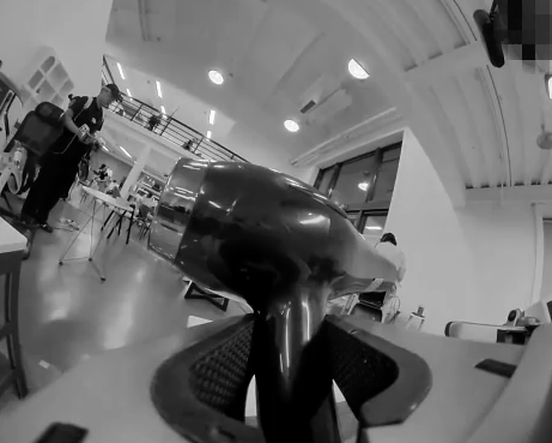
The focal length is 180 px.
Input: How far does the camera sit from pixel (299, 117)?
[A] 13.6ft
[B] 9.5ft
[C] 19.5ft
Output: C
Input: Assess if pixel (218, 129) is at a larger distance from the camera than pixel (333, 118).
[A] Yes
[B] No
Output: A
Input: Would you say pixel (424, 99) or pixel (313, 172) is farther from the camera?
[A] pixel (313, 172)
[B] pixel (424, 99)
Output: A
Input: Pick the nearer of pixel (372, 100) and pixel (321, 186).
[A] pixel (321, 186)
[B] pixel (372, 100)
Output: B
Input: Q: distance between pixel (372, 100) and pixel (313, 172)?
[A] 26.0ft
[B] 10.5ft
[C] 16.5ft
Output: B
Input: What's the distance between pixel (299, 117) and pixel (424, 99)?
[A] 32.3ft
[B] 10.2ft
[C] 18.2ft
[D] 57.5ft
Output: C
